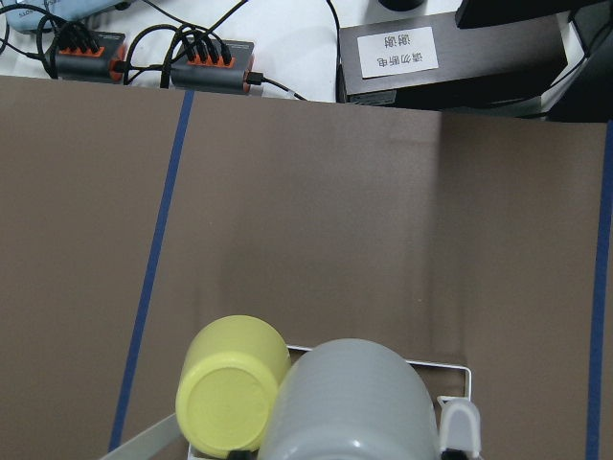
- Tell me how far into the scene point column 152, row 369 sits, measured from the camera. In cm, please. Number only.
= 40.5
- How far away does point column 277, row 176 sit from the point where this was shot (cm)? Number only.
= 42.6
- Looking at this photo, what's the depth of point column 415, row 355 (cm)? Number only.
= 38.3
